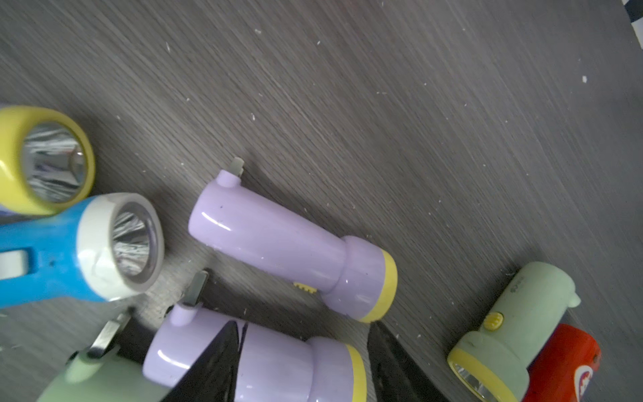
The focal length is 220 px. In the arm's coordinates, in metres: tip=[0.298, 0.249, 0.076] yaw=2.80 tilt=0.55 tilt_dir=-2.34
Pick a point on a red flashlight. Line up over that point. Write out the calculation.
Red flashlight: pixel (563, 367)
Where the gripper would land: (288, 283)
Error right in the image ≈ 0.240 m
Error up in the image ≈ -0.077 m
Image right, in the arm's axes = (cos(yaw), sin(yaw)) = (cos(2.80), sin(2.80)) = (-0.942, 0.335)
Image up, in the arm's axes = (-sin(yaw), cos(yaw)) = (-0.335, -0.942)
Move = error right × image right + error up × image up = 0.240 × (-0.942, 0.335) + (-0.077) × (-0.335, -0.942) = (-0.200, 0.153) m
Target = tip + move = (0.298, 0.249) + (-0.200, 0.153) = (0.098, 0.402) m
Distance to move = √((-0.200)² + 0.153²) = 0.252 m
Already lined up (within 0.02 m)? 0.252 ≥ 0.02, so no
